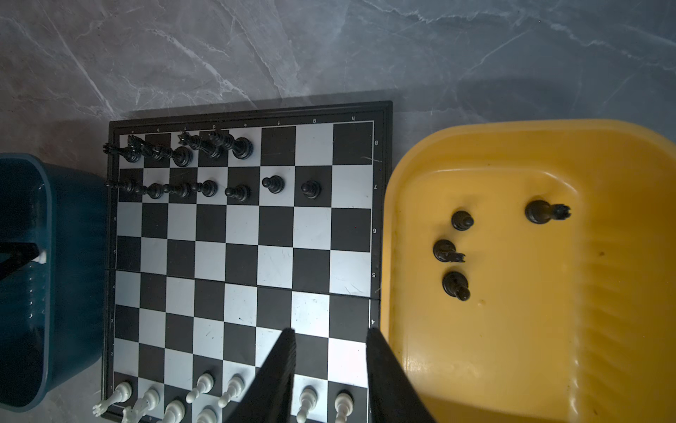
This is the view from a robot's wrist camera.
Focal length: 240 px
<question>Robot self-check: advance 9 cm in gripper direction; still short of the board seen at <224, 270>?
A. Yes
B. No</question>
<answer>A</answer>
<question>Compute the distance along the gripper's forward axis from the finger tips to the white pawn seen at <205, 381>.
A. 4.3 cm
B. 7.5 cm
C. 22.8 cm
D. 13.1 cm</question>
<answer>B</answer>
<question>Which way should you move, and how far in each direction, so you point directly at the black pawn seen at <273, 182>?
A. left 4.7 cm, up 0.9 cm
B. right 4.7 cm, up 0.9 cm</question>
<answer>A</answer>
<question>How far to go forward till I'm level with the black pawn seen at <273, 182>?
A. 13.4 cm
B. 9.5 cm
C. 18.8 cm</question>
<answer>A</answer>
<question>To line the hand up with the white pawn seen at <205, 381>, how far left or right, and how far up or down?
A. left 12.0 cm, up 16.2 cm
B. right 12.0 cm, up 16.2 cm
C. left 12.0 cm, down 16.2 cm
D. right 12.0 cm, down 16.2 cm</question>
<answer>C</answer>
<question>Where's the board seen at <224, 270> relative to the claw, left or right?
A. right
B. left</question>
<answer>B</answer>
